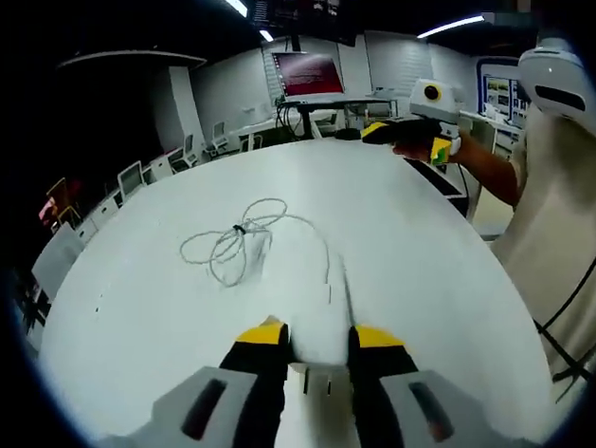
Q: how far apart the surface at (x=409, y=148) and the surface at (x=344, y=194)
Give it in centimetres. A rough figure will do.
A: Approx. 13 centimetres
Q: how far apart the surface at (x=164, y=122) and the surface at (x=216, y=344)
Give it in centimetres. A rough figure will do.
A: Approx. 447 centimetres
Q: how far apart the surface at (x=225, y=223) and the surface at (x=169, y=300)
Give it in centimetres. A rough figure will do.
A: Approx. 16 centimetres
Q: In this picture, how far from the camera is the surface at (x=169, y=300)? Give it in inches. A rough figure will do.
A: Approx. 8 inches
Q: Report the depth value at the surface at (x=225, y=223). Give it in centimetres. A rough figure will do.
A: Approx. 32 centimetres
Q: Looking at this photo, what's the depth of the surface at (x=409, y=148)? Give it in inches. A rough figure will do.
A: Approx. 10 inches
